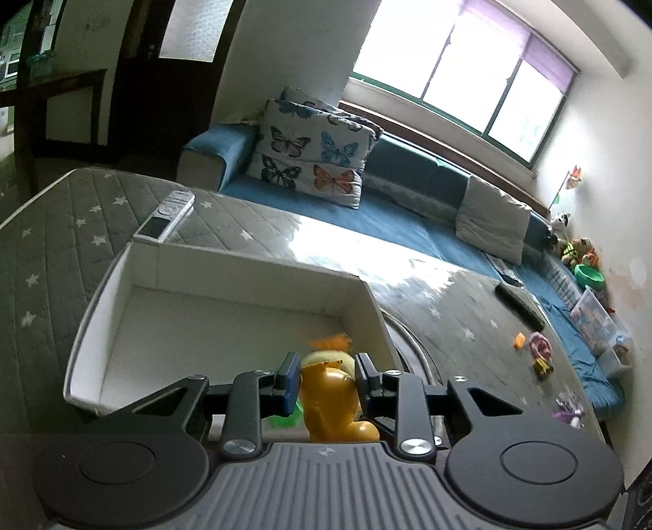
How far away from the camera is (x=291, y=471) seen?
0.171 feet

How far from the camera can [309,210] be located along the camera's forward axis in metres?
1.34

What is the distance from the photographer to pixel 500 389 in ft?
1.31

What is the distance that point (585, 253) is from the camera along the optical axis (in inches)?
66.31

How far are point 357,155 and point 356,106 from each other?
0.75 metres

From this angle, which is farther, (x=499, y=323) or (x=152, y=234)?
(x=499, y=323)

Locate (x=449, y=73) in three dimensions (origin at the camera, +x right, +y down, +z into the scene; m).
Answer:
(1.008, -1.808, 1.941)

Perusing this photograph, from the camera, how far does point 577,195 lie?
181.0 cm

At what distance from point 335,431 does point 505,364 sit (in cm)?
43.8

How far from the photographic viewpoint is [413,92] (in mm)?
2073

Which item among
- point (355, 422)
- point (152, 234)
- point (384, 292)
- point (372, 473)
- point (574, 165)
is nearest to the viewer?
point (372, 473)

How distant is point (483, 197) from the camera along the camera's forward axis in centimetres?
176.3

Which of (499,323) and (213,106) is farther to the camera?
(213,106)

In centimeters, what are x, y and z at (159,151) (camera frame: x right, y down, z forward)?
(-123.7, -99.1, 180.3)

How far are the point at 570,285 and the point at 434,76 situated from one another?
1945 mm

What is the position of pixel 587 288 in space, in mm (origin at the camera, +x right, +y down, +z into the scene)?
(1675, 5, 1449)

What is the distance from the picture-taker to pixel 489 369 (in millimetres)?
426

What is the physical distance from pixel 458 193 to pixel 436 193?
0.513ft

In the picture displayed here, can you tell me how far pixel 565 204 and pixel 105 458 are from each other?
288.7 centimetres

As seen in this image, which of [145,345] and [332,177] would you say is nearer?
[145,345]

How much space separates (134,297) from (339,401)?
0.27 m

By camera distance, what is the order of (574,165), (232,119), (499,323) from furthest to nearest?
(574,165) > (232,119) > (499,323)

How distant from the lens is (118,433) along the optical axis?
2.13 inches
